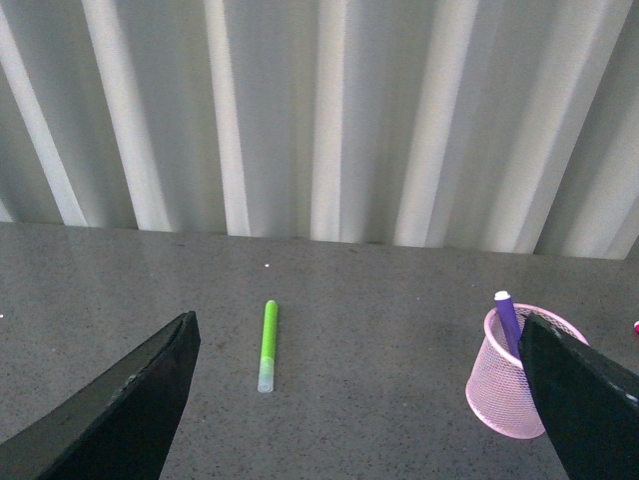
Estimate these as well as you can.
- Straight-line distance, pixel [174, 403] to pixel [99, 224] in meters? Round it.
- 0.71 m
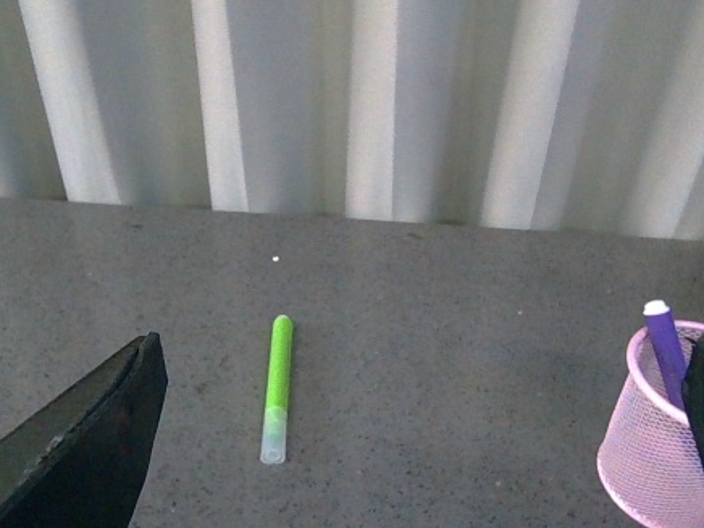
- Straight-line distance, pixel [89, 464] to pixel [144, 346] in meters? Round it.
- 0.02 m
